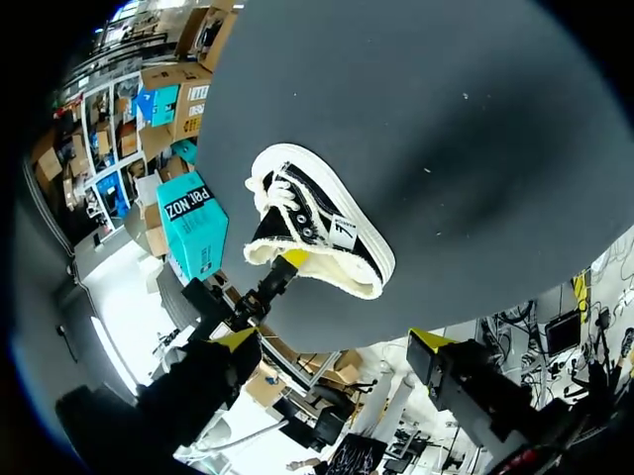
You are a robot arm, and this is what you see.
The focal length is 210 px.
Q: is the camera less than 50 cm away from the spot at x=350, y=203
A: Yes.
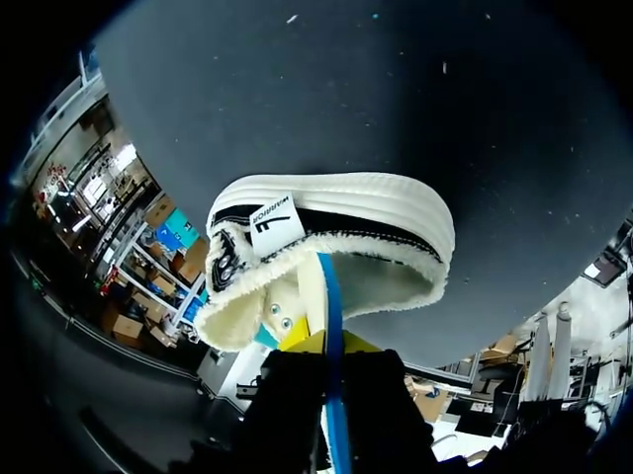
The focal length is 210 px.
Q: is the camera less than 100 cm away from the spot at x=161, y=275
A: No.
